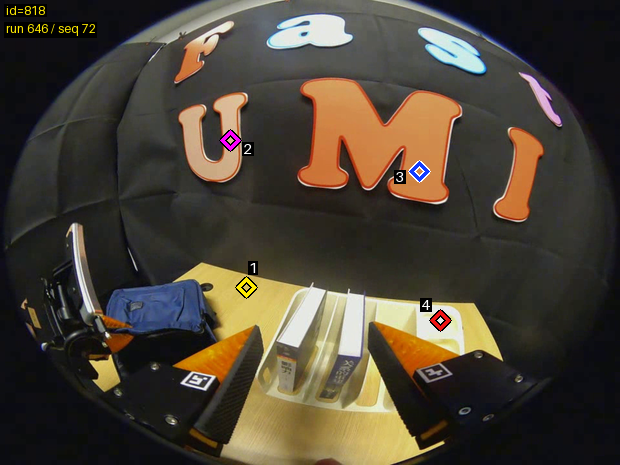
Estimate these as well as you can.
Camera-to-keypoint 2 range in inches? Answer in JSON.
{"answer_in": 19.0}
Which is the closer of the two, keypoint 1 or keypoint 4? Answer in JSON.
{"answer": "keypoint 4"}
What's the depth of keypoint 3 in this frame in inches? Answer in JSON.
{"answer_in": 15.8}
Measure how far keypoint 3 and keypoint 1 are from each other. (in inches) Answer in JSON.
{"answer_in": 26.3}
